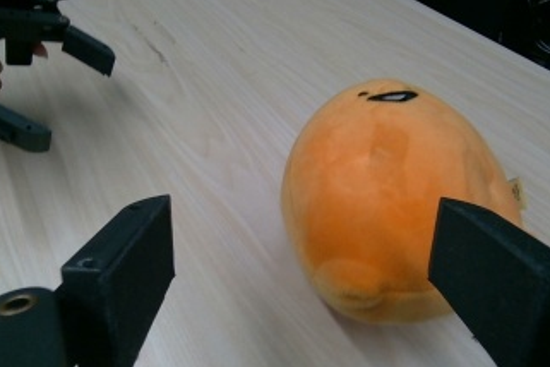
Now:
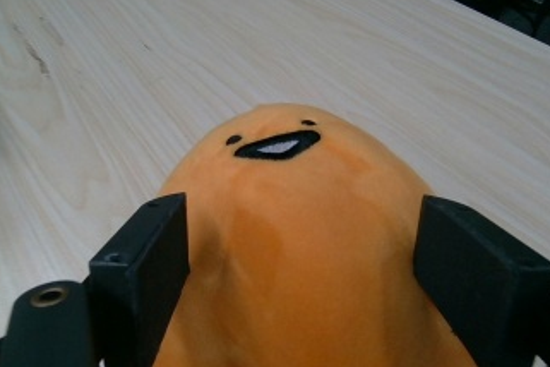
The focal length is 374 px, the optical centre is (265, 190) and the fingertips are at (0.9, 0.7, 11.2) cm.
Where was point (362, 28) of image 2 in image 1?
[410, 50]
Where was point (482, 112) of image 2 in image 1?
[503, 116]
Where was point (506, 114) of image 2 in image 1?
[521, 118]
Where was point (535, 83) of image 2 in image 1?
[544, 98]
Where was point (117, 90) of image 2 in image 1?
[222, 78]
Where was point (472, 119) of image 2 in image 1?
[495, 120]
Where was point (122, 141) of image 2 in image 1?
[231, 114]
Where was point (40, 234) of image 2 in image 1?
[178, 170]
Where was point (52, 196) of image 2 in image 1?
[183, 147]
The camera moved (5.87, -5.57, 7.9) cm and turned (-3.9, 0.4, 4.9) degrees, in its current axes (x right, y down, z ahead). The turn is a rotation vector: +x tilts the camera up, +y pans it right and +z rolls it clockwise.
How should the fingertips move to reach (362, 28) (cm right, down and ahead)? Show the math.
Match in image 1: (410, 50)
Lens distortion: small
With the camera's turn undone = (410, 50) rotated by (3.9, -0.4, -4.9) degrees = (397, 8)
Shift in x = 397 − 362 = 35 px
Pixels from centre = 397 − 265 = 132 px
Depth = (focal length × move right − pixels from centre × move ahead) ÷ shift = (374 × 5.87 − 132 × 7.9) ÷ 35 = (2195.38 − 1042.8) ÷ 35 = 1152.58 ÷ 35 = 32.9 cm
Right of the camera = (x − centre x) × depth ÷ focal length = (362 − 265) × 32.9 ÷ 374 = 8.5 cm
Down from the camera = (y − centre y) × depth ÷ focal length = (28 − 190) × 32.9 ÷ 374 = -14.3 cm
Offset = (right, down, depth) − fingertips = (8.5, -14.3, 32.9) − (0.9, 0.7, 11.2) = (7.6, -15.0, 21.7) cm
Would closing now pinch that exact spot? no
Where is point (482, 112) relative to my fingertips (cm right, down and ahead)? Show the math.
Match in image 1: (503, 116)
Lens distortion: small
With the camera's turn undone = (503, 116) rotated by (3.9, -0.4, -4.9) degrees = (495, 69)
Shift in y = 69 − 112 = -43 px
Pixels from centre = 69 − 190 = -121 px
Depth = (focal length × move down − pixels from centre × move ahead) ÷ shift = (374 × (-5.57) − (-121) × 7.9) ÷ (-43) = (-2083.18 − (-955.9)) ÷ (-43) = -1127.28 ÷ (-43) = 26.2 cm
Right of the camera = (x − centre x) × depth ÷ focal length = (482 − 265) × 26.2 ÷ 374 = 15.2 cm
Down from the camera = (y − centre y) × depth ÷ focal length = (112 − 190) × 26.2 ÷ 374 = -5.5 cm
Offset = (right, down, depth) − fingertips = (15.2, -5.5, 26.2) − (0.9, 0.7, 11.2) = (14.3, -6.2, 15.0) cm
Would closing now pinch that exact spot? no
